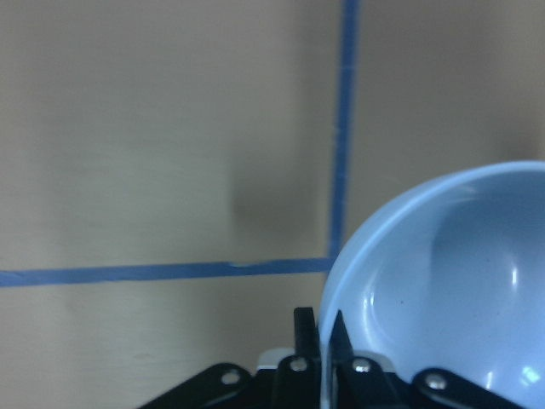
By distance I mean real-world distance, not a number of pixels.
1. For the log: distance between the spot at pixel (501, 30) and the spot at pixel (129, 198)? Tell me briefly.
Just about 246 millimetres.
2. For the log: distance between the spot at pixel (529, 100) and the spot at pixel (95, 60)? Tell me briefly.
Just about 262 millimetres.
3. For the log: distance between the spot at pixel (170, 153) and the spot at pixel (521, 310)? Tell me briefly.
Just about 199 millimetres.
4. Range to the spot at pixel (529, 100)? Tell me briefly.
Roughly 248 millimetres from the viewpoint.
